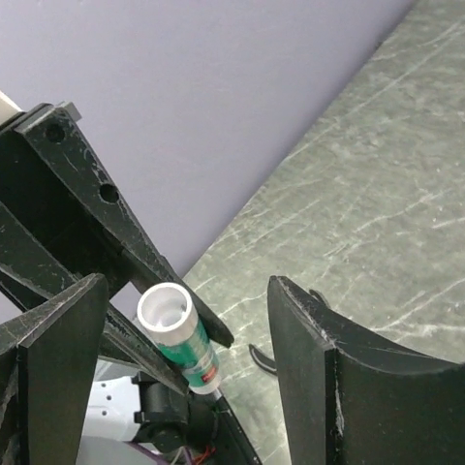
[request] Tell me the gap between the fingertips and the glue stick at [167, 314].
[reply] 0.6 inches
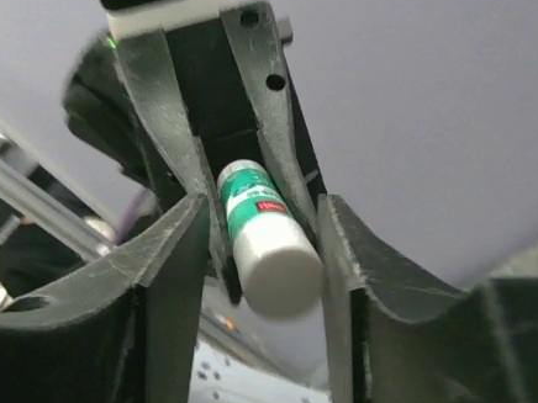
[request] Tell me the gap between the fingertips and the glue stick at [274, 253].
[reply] 0.6 inches
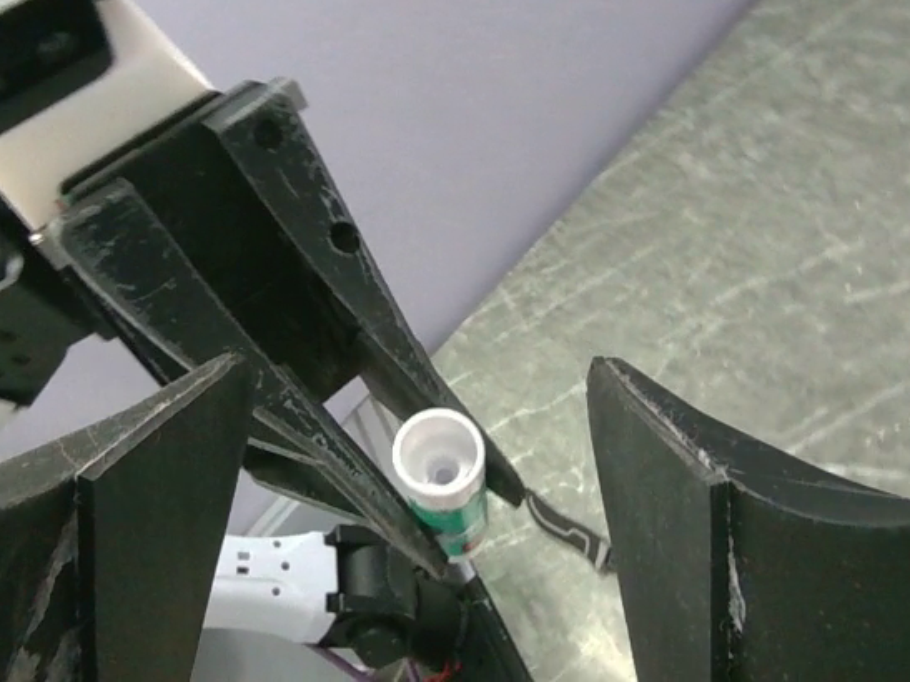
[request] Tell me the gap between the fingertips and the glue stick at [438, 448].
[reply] 1.0 inches
